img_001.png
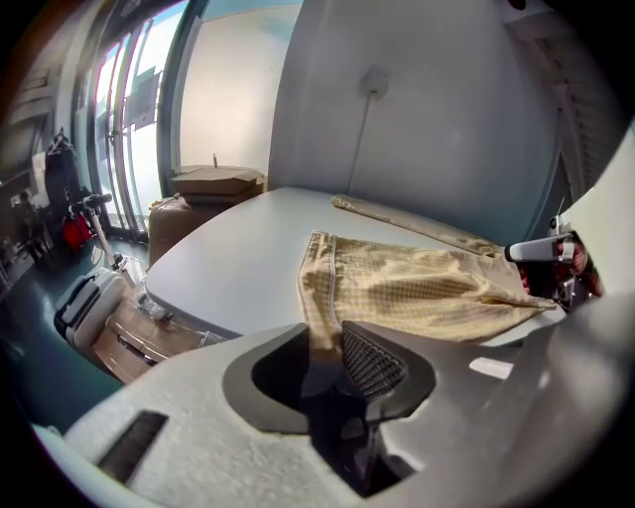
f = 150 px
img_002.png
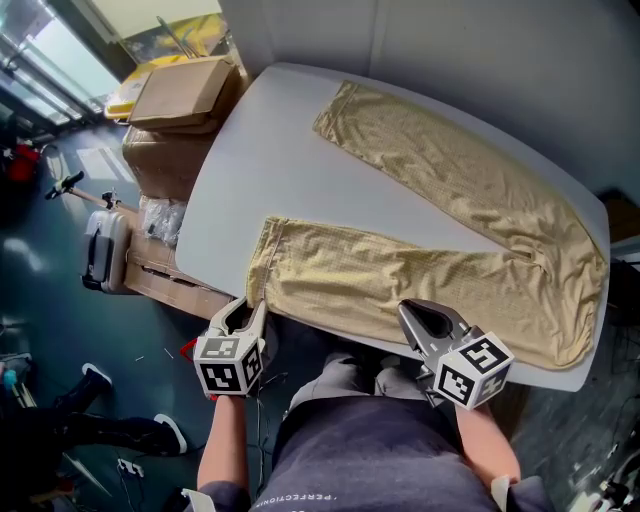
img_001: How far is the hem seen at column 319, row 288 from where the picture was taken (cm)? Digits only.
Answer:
14.0
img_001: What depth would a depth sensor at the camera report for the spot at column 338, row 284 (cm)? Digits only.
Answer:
14.6
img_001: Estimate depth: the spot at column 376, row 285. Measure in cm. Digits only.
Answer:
14.7
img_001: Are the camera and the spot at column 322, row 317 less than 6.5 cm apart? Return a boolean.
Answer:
False
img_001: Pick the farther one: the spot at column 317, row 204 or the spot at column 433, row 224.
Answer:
spot at column 433, row 224
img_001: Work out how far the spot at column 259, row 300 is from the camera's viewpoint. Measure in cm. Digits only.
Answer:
12.4
